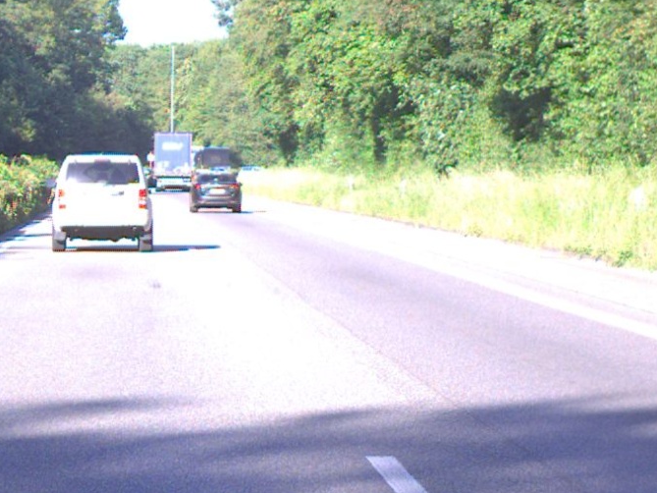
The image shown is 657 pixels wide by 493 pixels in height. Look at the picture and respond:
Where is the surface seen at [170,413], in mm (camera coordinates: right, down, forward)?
(-985, 1041, 21017)

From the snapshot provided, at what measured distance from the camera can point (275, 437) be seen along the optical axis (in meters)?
19.2

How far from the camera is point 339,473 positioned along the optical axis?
1701cm

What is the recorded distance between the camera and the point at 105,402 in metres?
21.9

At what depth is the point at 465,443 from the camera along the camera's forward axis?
18.9 metres

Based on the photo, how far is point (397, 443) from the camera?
62.1 ft

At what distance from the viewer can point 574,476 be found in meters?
17.0

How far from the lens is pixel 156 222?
196 ft

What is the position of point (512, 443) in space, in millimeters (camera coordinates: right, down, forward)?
(1027, 1097, 18947)

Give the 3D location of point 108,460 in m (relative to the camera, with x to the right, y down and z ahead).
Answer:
(-1.16, 1.12, 17.71)

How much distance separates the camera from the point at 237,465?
17.4m

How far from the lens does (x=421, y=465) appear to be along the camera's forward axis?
57.4ft
